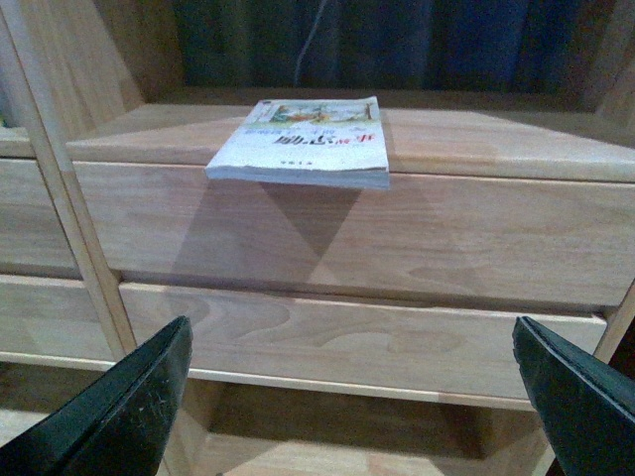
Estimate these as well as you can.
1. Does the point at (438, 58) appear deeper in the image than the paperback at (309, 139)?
yes
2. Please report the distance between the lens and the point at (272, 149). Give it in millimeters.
330 mm from the camera.
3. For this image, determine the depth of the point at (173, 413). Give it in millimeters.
90 mm.
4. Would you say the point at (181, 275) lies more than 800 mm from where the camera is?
no
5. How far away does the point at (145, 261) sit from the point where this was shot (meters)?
It's roughly 0.441 m from the lens.
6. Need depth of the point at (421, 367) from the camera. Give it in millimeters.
About 480 mm.
